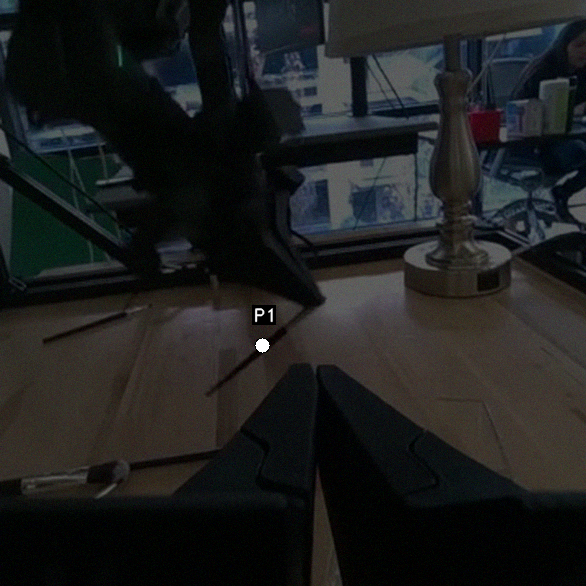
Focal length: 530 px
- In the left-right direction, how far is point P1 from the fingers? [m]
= left by 0.021
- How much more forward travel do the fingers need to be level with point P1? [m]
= 0.402
